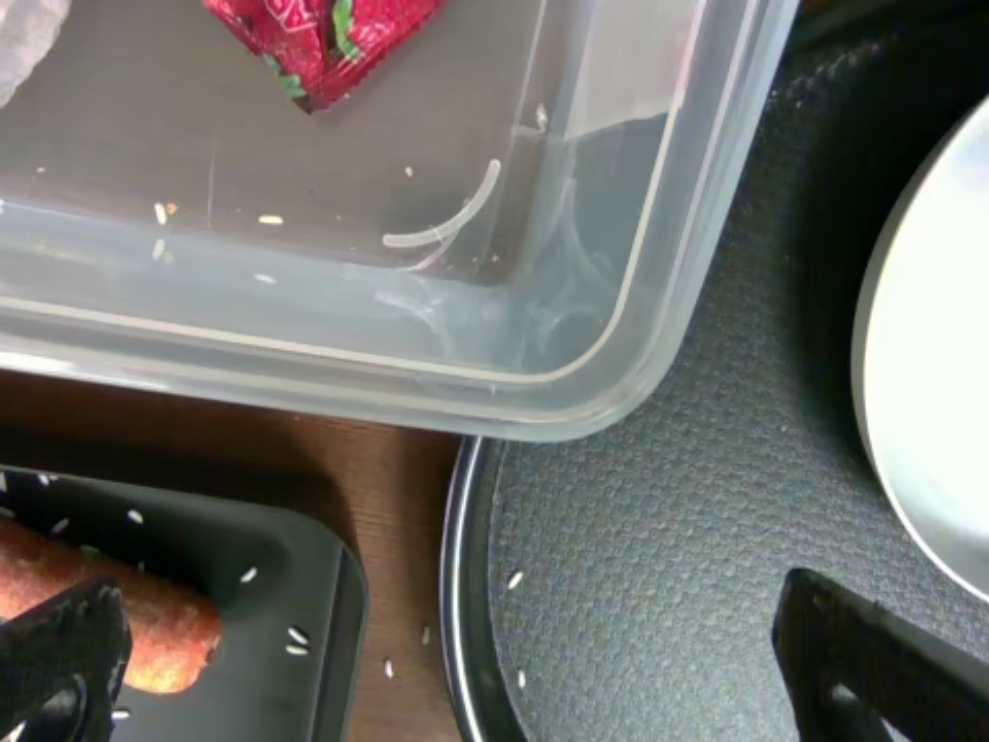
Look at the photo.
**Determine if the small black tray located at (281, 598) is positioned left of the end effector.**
Yes

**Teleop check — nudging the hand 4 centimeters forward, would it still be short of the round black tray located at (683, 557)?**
Yes

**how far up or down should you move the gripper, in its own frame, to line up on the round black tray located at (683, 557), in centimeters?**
Move the gripper 7.8 centimeters down.

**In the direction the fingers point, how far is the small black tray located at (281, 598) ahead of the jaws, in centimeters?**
Approximately 8.8 centimeters.

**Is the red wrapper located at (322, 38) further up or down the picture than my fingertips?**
The red wrapper located at (322, 38) is further up in the picture.

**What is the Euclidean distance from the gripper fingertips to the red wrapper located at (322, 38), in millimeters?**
Distance is 140 millimeters.

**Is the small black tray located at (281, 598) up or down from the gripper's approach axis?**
Shift down.

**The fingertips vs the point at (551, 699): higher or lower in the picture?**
In the picture, the fingertips appear higher than the point at (551, 699).

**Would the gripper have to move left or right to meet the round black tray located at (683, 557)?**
My answer: right.

